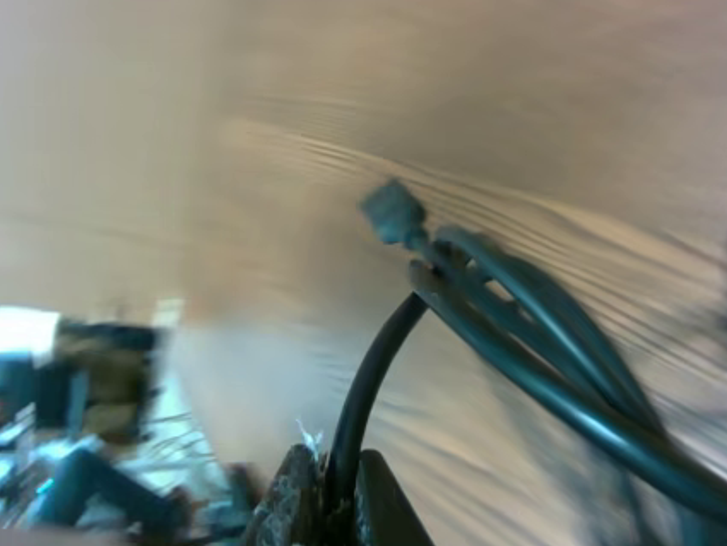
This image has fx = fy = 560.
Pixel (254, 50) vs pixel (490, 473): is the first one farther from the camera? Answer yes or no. yes
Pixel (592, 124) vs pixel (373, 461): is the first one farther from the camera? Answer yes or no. yes
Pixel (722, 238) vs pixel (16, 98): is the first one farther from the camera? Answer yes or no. no
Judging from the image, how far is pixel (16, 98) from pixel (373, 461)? approx. 85.6 cm
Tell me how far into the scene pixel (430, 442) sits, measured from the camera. approx. 39.0 cm
